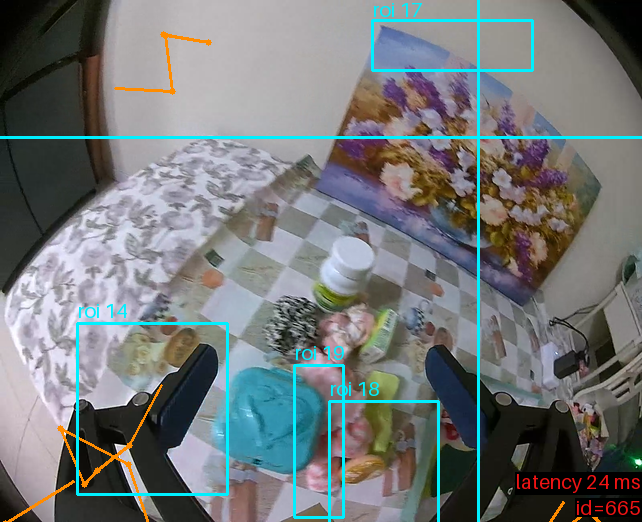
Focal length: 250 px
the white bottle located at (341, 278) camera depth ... 281 mm
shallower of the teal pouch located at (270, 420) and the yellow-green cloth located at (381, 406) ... The teal pouch
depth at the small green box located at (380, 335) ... 285 mm
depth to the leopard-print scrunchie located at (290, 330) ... 265 mm
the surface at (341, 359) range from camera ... 267 mm
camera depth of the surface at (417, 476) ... 214 mm
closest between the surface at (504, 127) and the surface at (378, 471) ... The surface at (378, 471)
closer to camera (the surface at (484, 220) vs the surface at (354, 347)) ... The surface at (354, 347)
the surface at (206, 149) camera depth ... 526 mm
